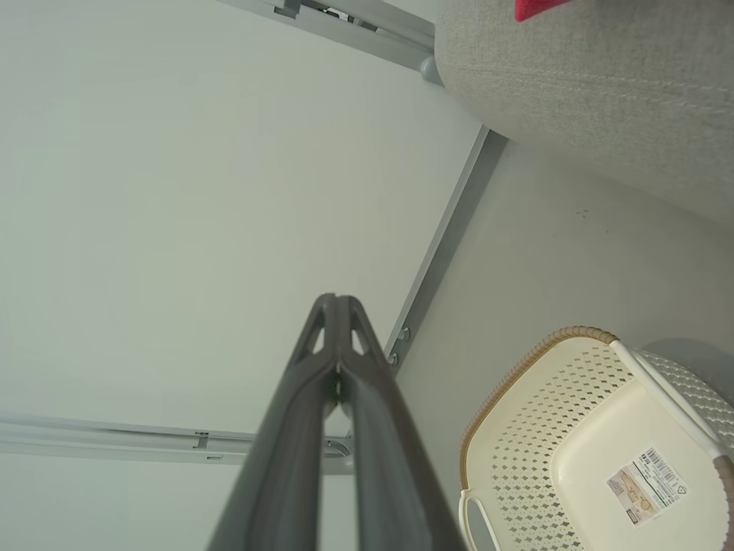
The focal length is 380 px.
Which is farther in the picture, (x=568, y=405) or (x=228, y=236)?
(x=228, y=236)

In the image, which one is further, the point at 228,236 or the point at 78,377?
the point at 78,377

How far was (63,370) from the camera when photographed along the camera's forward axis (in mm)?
802

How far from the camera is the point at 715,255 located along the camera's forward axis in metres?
0.422

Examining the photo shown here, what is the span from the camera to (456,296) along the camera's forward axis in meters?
0.857

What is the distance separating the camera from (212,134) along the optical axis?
0.626m

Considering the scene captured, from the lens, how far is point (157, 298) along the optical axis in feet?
2.505

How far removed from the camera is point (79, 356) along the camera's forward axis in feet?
2.600

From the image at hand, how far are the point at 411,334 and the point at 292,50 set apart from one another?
27.86 inches

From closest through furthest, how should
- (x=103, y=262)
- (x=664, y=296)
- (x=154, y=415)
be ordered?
(x=664, y=296) < (x=103, y=262) < (x=154, y=415)

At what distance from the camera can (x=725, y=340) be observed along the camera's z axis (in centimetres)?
39.9

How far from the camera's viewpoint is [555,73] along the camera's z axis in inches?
9.90

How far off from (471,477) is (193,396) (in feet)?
2.387

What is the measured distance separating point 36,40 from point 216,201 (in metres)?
0.364

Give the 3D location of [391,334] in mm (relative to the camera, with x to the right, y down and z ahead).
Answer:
(61, 146, 948)

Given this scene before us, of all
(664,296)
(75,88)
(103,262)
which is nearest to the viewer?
(664,296)

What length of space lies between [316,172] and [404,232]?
22.6 cm

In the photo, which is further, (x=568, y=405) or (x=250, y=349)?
(x=250, y=349)

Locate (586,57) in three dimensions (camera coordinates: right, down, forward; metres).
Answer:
(0.124, -0.124, 0.221)

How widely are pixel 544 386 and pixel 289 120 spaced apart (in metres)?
0.560

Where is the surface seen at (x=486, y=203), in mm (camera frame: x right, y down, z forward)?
(250, -152, 818)

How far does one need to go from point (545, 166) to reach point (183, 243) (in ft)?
2.247

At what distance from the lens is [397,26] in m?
0.606
